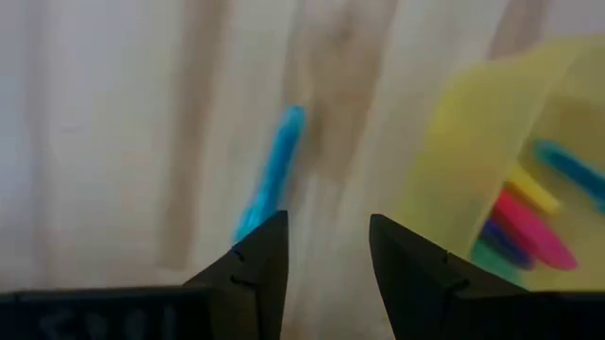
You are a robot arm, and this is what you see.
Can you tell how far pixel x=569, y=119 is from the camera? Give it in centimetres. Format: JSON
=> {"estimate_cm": 14.8}
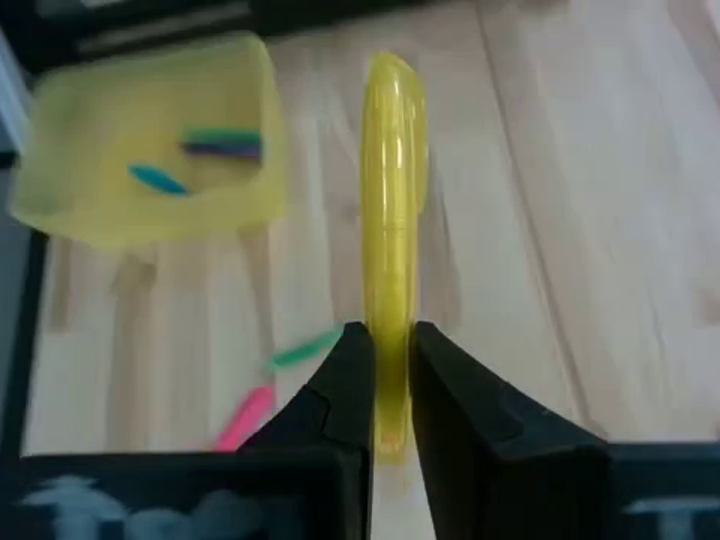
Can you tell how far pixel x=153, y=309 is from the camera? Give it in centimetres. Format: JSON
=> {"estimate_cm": 36.0}
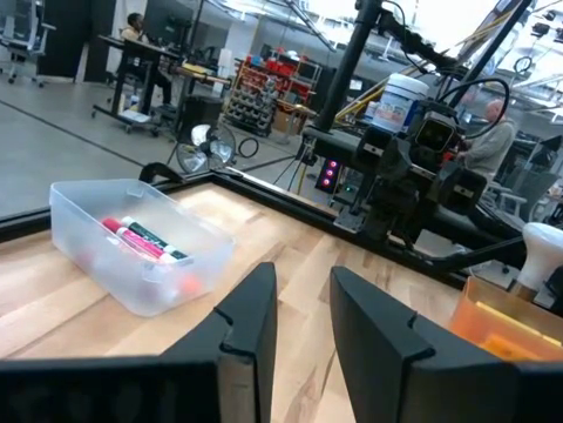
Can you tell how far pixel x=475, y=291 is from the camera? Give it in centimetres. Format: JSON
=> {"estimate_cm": 56.1}
